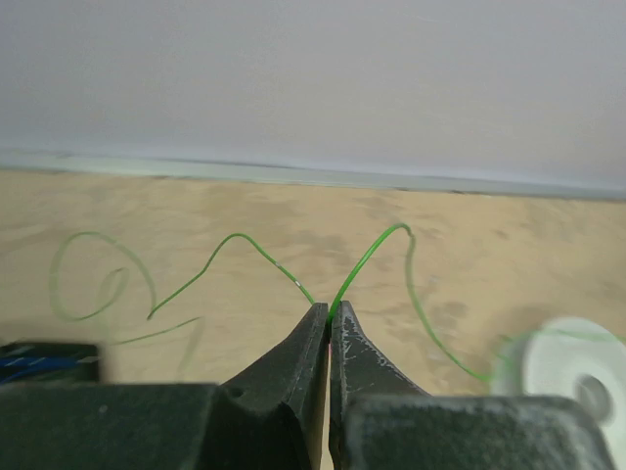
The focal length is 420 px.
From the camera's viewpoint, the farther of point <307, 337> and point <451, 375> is point <451, 375>.
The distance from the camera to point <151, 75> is 44.5 cm.
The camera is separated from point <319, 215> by 55.9 cm.
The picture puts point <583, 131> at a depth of 60.4 cm.
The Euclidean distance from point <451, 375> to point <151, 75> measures 47.6 cm.
